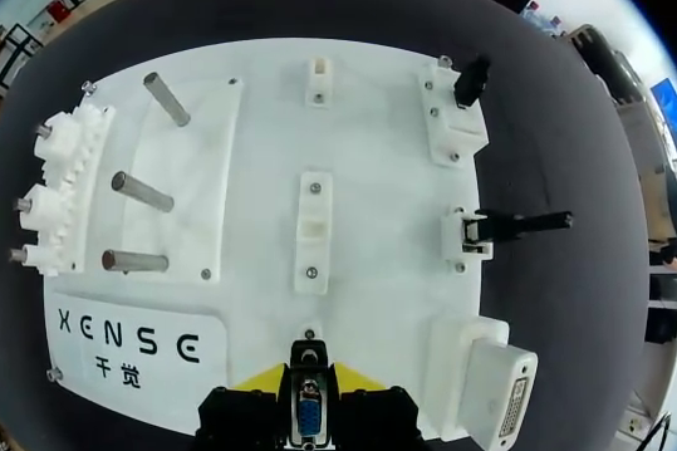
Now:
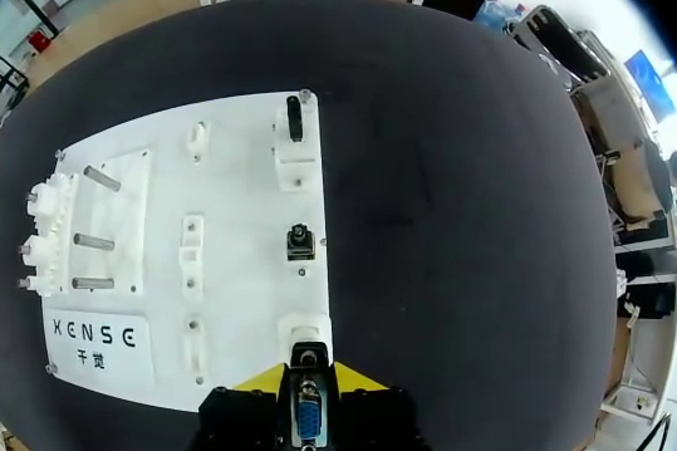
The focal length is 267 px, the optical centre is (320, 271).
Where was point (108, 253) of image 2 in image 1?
[163, 215]
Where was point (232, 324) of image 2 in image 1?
[367, 333]
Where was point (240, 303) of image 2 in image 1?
[381, 304]
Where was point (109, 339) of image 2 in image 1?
[152, 348]
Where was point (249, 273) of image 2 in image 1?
[396, 263]
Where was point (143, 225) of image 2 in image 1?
[226, 179]
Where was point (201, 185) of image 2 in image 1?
[325, 135]
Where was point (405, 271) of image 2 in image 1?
[534, 276]
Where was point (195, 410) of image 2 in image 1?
hidden
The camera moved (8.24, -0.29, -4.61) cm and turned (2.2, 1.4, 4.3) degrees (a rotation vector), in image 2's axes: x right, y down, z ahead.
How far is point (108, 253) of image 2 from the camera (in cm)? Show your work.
Match in image 1: (163, 215)
Lens distortion: too large to triangulate
Depth ≈ 16.3 cm
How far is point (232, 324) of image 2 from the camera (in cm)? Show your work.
Match in image 1: (367, 333)
Lens distortion: small
With the camera's turn undone = (367, 333) rotated by (-2.2, -1.4, -4.3) degrees = (366, 340)
Shift in x = 366 - 232 = 134 px
Pixels from centre = 366 - 320 = 46 px
Depth = (focal length · move right - pixels from centre · move ahead) / shift = (267 · 8.24 - 46 · (-4.61)) / 134 = (2200.08 - (-212.06)) / 134 = 2412.14 / 134 = 18.0 cm
